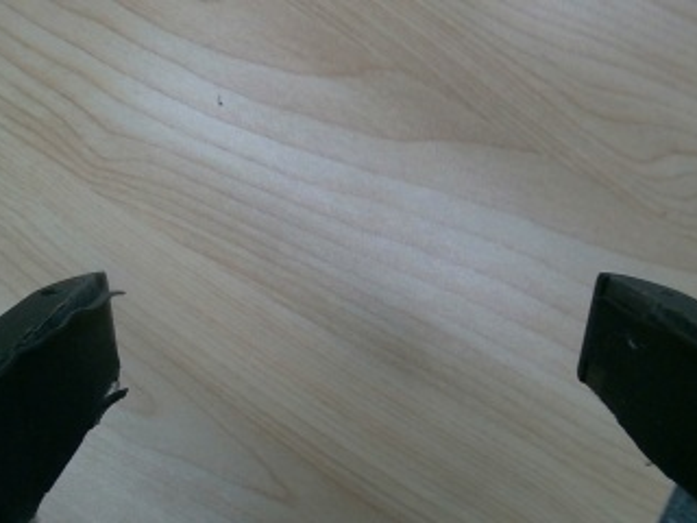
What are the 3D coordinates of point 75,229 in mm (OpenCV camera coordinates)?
(-85, -10, 140)

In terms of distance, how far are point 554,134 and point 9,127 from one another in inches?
6.90

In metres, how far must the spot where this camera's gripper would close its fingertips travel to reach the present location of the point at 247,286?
0.044

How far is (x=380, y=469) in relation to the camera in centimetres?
14.3

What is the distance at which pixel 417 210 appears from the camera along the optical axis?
15.2 cm

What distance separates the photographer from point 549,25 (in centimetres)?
16.4

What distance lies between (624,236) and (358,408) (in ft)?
0.332

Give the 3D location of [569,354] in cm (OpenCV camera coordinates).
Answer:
(6.8, 2.9, 15.3)

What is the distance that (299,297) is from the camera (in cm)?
14.6

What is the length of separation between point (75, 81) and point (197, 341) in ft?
0.302

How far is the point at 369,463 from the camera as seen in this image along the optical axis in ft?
0.470

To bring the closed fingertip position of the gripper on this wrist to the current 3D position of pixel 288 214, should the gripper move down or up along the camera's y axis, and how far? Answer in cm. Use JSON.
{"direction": "up", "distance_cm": 2.1}

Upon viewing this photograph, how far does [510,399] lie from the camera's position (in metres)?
0.150

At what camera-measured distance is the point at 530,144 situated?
0.521ft

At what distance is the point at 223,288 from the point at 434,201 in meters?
0.072

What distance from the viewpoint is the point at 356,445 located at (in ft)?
0.470

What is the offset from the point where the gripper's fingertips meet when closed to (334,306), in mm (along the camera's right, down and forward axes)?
(-4, 7, 34)

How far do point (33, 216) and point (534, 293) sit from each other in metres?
0.159

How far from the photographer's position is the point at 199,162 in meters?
0.146

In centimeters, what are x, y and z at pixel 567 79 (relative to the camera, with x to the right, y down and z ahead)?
(7.2, -6.0, 16.3)

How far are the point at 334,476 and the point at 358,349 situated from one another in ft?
0.125

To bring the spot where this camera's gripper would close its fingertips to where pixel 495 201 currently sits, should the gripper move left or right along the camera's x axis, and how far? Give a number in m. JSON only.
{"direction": "right", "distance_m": 0.047}
